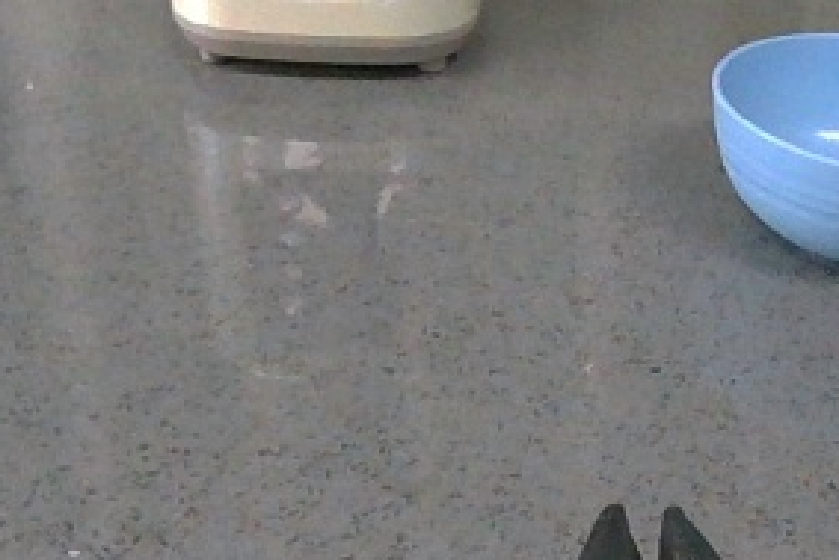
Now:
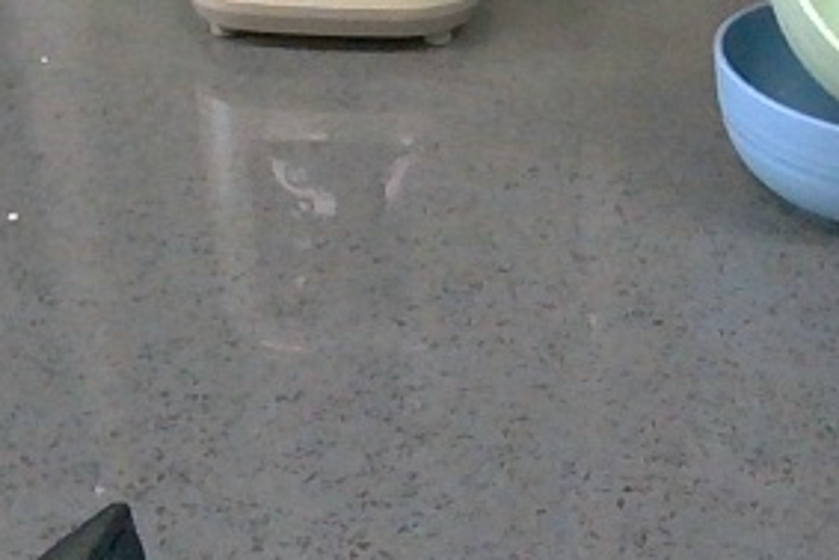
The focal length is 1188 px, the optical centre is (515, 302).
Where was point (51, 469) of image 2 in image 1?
[24, 530]
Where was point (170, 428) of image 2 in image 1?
[148, 484]
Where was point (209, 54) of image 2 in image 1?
[197, 81]
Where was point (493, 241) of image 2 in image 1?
[486, 282]
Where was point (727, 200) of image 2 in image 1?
[727, 238]
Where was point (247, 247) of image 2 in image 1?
[232, 287]
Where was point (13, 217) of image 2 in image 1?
out of view
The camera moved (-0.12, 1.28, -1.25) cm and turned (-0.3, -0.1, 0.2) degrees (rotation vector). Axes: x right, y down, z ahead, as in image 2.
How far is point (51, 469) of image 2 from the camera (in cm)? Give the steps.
Same point in image 1: (24, 530)
Lens distortion: small
Corrected for the turn = (24, 530) rotated by (0.3, 0.1, -0.2) degrees = (28, 525)
Parallax in y = 525 - 469 = 56 px
Pixels from centre = 525 - 302 = 223 px
Depth = (focal length · move down - pixels from centre · move ahead) / parallax = (1188 · 1.28 - 223 · (-1.25)) / 56 = (1520.64 - (-278.75)) / 56 = 1799.39 / 56 = 32.1 cm
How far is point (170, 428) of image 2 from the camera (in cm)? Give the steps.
Same point in image 1: (148, 484)
Lens distortion: small
Corrected for the turn = (148, 484) rotated by (0.3, 0.1, -0.2) degrees = (151, 479)
Parallax in y = 479 - 428 = 51 px
Pixels from centre = 479 - 302 = 177 px
Depth = (focal length · move down - pixels from centre · move ahead) / parallax = (1188 · 1.28 - 177 · (-1.25)) / 51 = (1520.64 - (-221.25)) / 51 = 1741.89 / 51 = 34.2 cm
